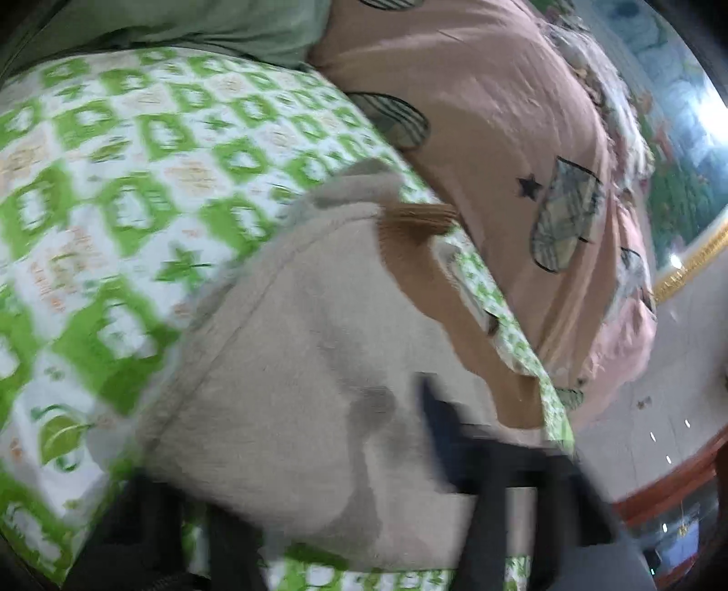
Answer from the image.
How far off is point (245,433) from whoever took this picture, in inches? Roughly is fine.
3
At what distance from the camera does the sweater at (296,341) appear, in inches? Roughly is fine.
5
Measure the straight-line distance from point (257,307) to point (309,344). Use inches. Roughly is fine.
1
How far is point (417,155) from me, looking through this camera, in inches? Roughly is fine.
14
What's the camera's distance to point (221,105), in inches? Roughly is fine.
6
